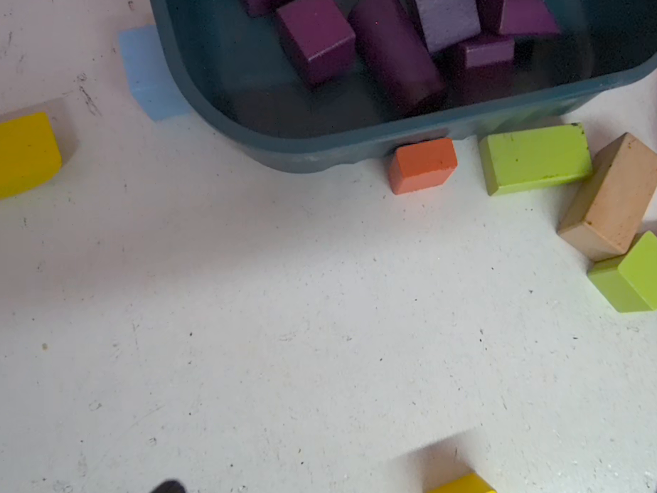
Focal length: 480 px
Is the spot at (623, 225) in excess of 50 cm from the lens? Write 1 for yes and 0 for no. 0
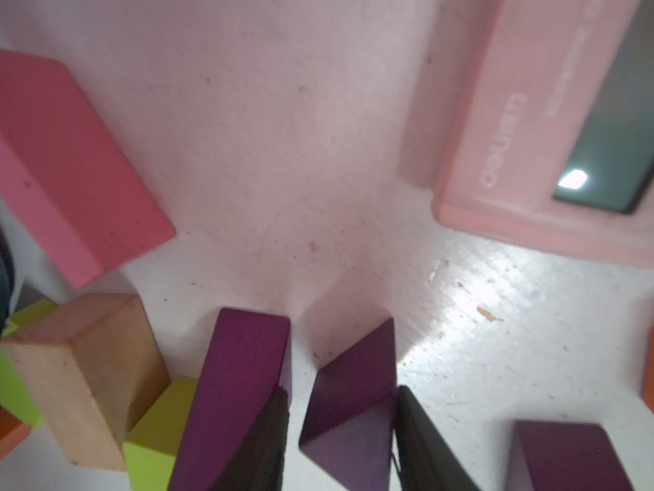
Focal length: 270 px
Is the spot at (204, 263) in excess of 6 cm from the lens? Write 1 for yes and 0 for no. 1
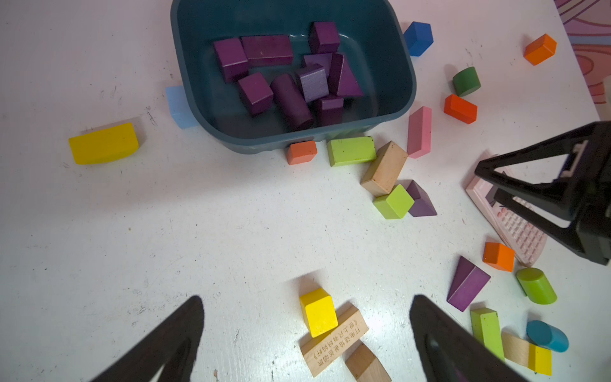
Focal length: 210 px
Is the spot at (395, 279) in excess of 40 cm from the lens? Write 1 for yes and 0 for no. 0
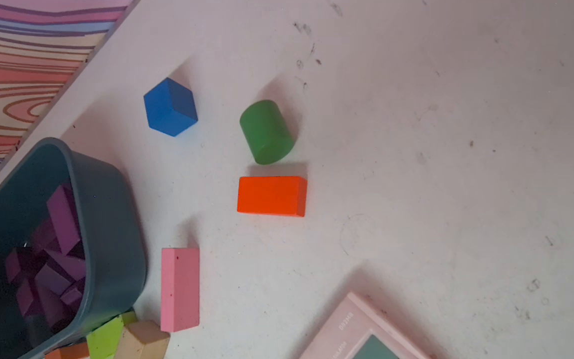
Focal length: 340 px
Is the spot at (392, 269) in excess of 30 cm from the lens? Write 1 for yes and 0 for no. 0
